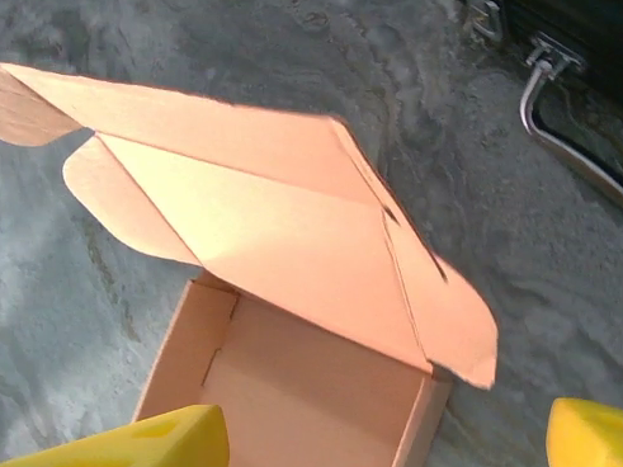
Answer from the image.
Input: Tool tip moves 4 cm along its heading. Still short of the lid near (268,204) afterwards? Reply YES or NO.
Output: YES.
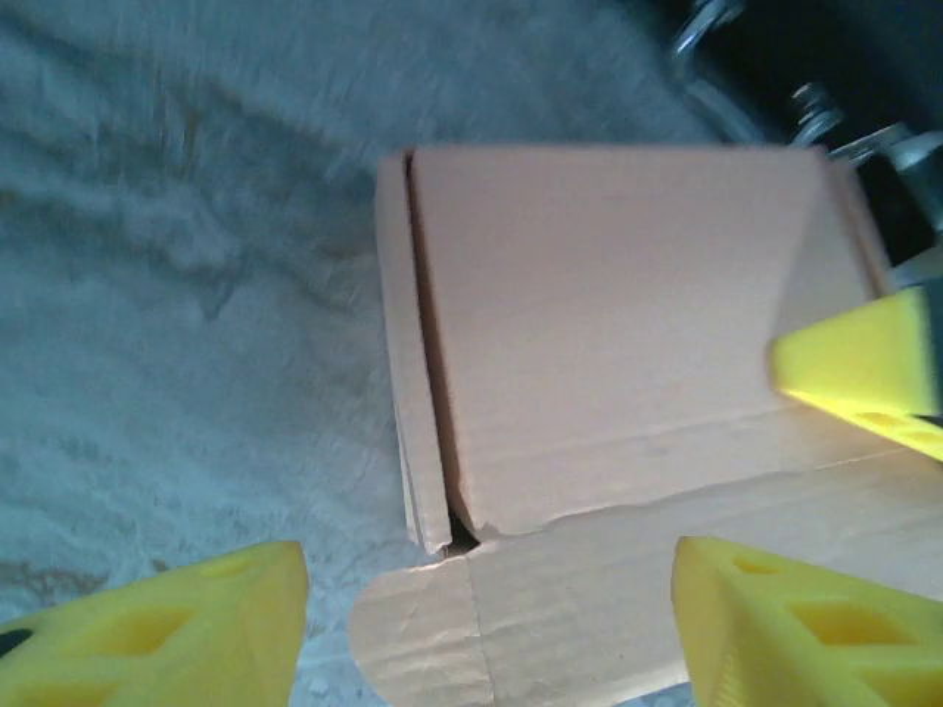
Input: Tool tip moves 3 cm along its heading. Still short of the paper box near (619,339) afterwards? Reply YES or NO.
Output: YES.
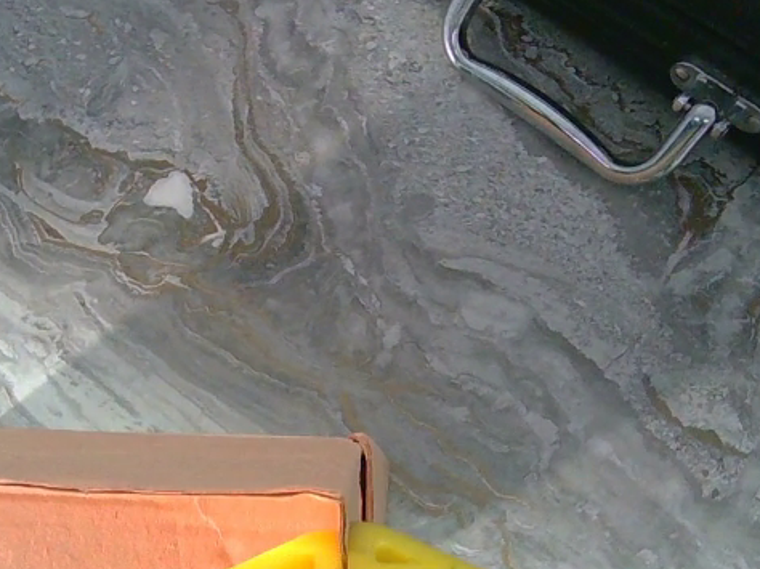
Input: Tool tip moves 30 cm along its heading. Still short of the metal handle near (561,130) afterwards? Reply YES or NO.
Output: NO.
